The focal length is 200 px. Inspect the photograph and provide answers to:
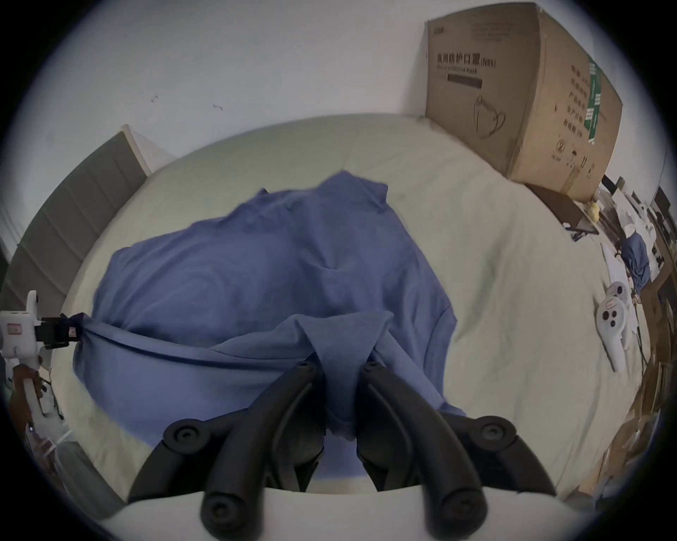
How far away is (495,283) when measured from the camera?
0.595 ft

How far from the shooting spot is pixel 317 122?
610 millimetres

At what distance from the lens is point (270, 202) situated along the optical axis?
234mm

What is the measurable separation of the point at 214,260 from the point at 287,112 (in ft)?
2.679

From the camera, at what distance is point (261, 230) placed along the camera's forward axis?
0.238 meters

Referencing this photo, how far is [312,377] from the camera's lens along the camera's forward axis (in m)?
0.081

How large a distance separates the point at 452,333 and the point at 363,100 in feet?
3.062

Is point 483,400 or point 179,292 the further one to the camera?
point 179,292

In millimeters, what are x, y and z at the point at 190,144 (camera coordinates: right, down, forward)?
(-755, -647, 709)

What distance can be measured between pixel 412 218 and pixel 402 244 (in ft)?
0.193

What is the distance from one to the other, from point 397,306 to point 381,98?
92.0 centimetres

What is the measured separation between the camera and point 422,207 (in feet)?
0.856

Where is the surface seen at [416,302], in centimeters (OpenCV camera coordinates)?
(7.3, 2.9, 17.7)

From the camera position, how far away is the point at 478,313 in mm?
165

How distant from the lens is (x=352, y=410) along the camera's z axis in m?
0.087

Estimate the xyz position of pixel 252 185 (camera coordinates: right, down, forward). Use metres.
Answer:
(-0.164, -0.163, 0.339)

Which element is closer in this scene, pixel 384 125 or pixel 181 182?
pixel 181 182

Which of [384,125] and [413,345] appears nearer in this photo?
[413,345]

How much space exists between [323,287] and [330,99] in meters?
0.882

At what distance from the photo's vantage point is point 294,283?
7.66 inches

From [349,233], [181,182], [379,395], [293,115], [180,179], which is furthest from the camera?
[293,115]

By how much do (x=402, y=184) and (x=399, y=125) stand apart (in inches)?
17.26

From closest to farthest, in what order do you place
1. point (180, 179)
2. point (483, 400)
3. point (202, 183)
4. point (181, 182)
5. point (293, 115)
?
1. point (483, 400)
2. point (202, 183)
3. point (181, 182)
4. point (180, 179)
5. point (293, 115)
